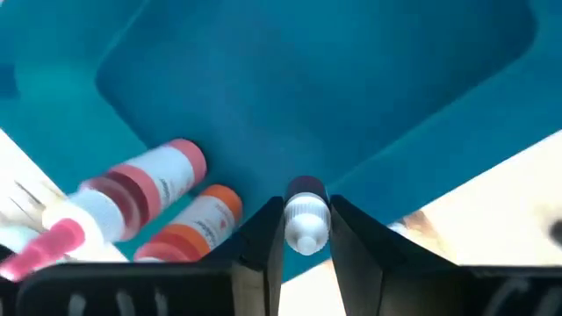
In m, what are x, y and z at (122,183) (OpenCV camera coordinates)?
(-0.075, 0.010, 0.132)

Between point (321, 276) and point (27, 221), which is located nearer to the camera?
point (321, 276)

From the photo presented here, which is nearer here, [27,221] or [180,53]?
[180,53]

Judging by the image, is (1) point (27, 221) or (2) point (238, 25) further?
(1) point (27, 221)

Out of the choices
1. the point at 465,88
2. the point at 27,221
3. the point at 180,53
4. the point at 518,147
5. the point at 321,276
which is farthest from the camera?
the point at 27,221

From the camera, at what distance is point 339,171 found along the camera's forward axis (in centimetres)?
18.9

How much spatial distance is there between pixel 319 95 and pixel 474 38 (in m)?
0.089

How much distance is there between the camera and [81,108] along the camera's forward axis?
180mm

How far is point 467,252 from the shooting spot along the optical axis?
7.44 inches

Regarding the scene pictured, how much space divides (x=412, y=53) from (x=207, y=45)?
12.3cm

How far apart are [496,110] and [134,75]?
0.215 metres

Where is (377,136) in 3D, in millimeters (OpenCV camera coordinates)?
(59, -15, 178)

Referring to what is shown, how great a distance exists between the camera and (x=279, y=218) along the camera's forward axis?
0.085 metres

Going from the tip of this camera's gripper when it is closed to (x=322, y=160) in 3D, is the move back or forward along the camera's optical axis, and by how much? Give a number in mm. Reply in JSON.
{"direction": "forward", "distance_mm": 80}

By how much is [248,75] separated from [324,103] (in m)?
0.051

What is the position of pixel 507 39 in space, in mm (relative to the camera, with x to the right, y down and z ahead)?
(119, -65, 150)

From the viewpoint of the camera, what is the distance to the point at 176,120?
198mm

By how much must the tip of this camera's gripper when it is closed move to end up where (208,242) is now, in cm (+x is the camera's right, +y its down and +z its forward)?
(-5.0, 2.5, 4.4)

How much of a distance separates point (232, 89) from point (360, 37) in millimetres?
84

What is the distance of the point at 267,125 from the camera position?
0.619 ft

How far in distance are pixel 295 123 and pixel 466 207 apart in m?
0.122

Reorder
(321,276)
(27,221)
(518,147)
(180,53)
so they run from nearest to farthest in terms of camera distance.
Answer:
(518,147), (180,53), (321,276), (27,221)

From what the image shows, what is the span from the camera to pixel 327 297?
0.222 m

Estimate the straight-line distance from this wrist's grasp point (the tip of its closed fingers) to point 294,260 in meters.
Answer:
0.045

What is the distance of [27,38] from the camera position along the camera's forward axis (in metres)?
0.145

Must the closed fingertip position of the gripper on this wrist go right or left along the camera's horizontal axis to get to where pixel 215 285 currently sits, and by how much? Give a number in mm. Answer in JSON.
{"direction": "left", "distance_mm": 19}

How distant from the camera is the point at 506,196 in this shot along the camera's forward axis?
173mm
